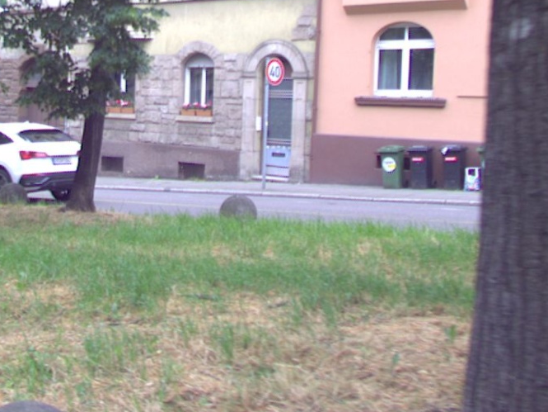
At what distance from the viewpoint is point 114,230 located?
867 cm

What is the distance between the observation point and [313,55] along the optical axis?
2019 cm

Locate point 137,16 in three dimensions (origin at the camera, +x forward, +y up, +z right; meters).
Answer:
(8.97, 2.05, -1.52)

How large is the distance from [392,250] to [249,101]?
47.2ft

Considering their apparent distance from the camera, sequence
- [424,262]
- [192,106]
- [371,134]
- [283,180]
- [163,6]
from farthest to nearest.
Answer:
[192,106], [283,180], [371,134], [163,6], [424,262]

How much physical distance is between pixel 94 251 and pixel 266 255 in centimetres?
144

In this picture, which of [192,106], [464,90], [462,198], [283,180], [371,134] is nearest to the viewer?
[462,198]

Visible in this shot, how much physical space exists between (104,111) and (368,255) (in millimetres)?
4125

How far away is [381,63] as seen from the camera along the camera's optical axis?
19.8 metres

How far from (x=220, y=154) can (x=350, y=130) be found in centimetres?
377

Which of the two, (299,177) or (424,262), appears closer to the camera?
(424,262)

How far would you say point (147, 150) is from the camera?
23.2 meters

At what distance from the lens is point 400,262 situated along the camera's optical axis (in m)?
6.53

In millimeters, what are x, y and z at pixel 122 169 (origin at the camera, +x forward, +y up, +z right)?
(15672, 665, -2937)

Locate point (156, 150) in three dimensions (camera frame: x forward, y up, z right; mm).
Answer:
(23033, 1512, -3310)

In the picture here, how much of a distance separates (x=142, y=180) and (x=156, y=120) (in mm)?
1740

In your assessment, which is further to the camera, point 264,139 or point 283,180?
point 283,180

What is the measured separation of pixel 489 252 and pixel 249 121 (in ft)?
48.1

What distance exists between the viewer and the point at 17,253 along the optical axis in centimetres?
690

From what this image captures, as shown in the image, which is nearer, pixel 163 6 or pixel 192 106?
pixel 163 6

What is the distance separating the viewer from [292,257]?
6779 mm

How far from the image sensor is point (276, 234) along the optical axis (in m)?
8.33

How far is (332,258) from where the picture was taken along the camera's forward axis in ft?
20.4
